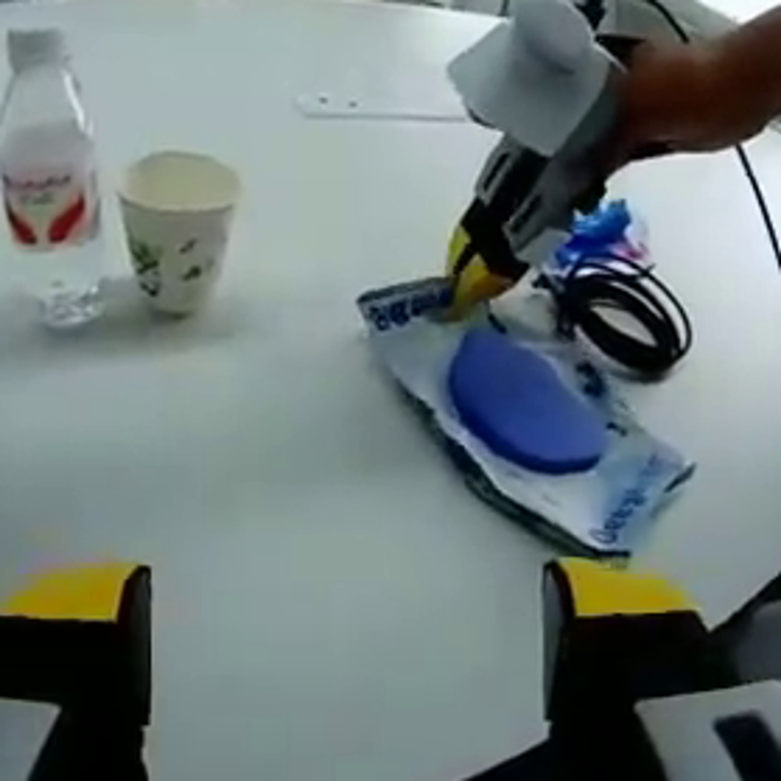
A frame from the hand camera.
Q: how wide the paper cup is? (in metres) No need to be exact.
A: 0.06
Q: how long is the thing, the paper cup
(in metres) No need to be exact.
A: 0.09
